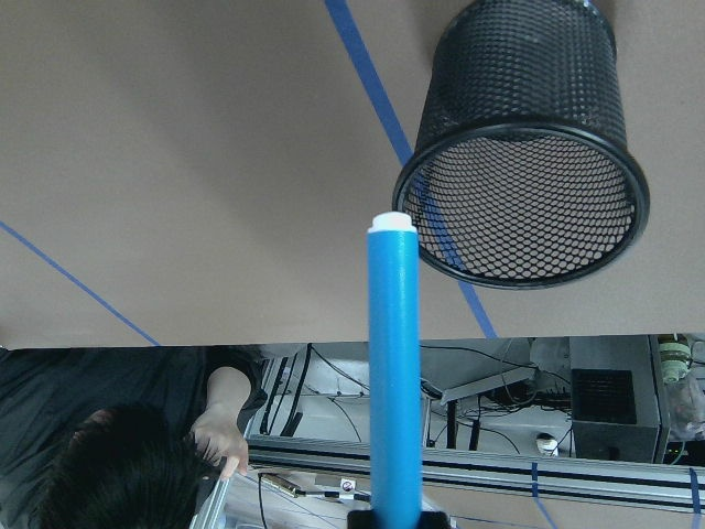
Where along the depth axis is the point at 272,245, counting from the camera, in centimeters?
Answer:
Close to 41.8cm.
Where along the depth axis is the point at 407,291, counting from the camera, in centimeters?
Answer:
Close to 14.0cm.
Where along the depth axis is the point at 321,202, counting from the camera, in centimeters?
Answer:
Close to 36.2cm.
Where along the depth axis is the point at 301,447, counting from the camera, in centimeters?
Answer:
Close to 114.7cm.
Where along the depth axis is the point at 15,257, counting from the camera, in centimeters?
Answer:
Close to 53.9cm.
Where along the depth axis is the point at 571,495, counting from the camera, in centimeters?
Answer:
Close to 88.9cm.
